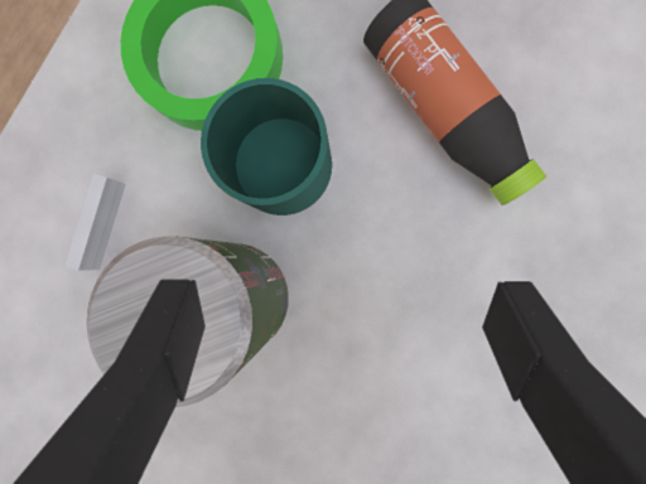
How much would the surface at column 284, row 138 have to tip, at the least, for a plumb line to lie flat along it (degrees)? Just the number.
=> 90
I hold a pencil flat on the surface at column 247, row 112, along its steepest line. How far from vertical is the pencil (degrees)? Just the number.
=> 0
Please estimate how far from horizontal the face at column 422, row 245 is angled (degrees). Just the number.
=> 0
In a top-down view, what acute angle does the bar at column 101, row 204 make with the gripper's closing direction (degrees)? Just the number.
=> 74
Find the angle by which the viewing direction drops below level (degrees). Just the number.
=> 85
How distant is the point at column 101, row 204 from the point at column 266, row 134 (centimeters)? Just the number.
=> 11.9
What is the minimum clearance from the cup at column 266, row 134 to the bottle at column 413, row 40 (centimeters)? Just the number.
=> 5.4
